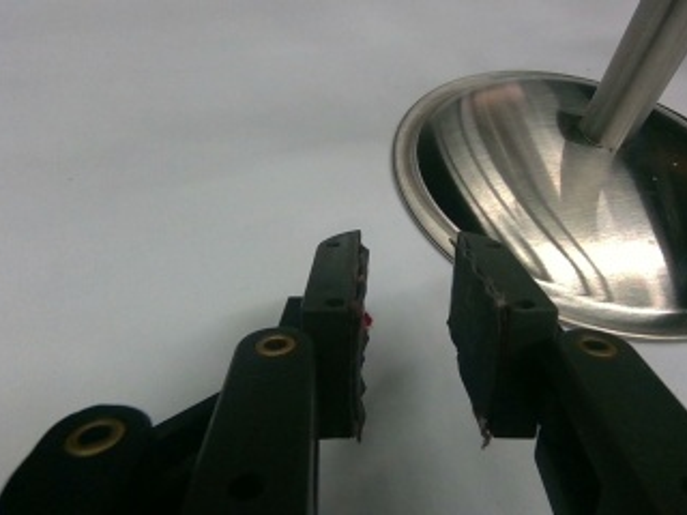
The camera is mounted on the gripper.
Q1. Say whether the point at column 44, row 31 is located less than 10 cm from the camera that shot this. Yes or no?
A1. No

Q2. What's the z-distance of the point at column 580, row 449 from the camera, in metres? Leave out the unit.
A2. 0.059

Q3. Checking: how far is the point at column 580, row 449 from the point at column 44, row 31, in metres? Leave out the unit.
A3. 0.279

